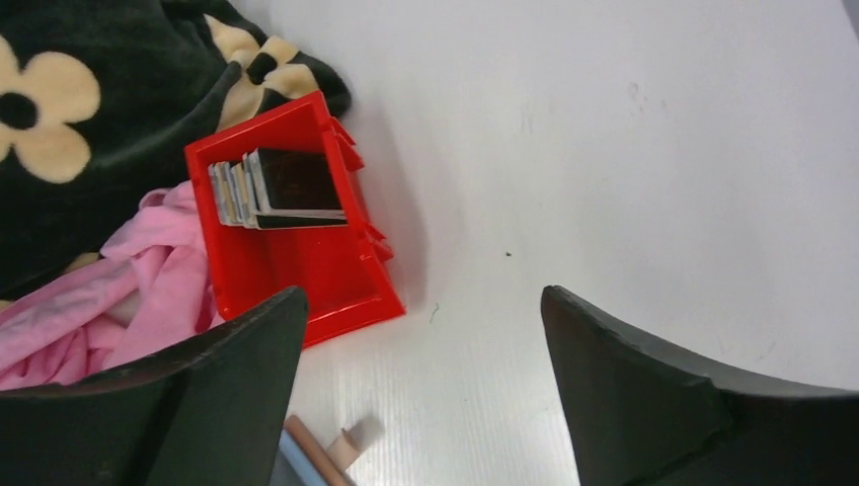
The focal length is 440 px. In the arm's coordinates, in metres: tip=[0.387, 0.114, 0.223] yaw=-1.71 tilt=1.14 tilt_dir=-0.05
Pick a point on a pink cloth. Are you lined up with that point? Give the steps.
Pink cloth: pixel (67, 341)
Where the gripper would land if lowered vertically: (475, 328)
Gap right in the image ~ -0.344 m
Gap up in the image ~ -0.010 m
Image right, in the arm's axes = (cos(yaw), sin(yaw)) = (cos(-1.71), sin(-1.71)) = (-0.139, -0.990)
Image up, in the arm's axes = (-sin(yaw), cos(yaw)) = (0.990, -0.139)
Move = gap right * image right + gap up * image up = -0.344 * (-0.139, -0.990) + (-0.010) * (0.990, -0.139) = (0.038, 0.342) m
Goal = tip + move = (0.387, 0.114) + (0.038, 0.342) = (0.425, 0.456) m
Length of the move = sqrt(0.038**2 + 0.342**2) = 0.344 m
Lined up (within 0.02 m)? 0.344 >= 0.02, so no
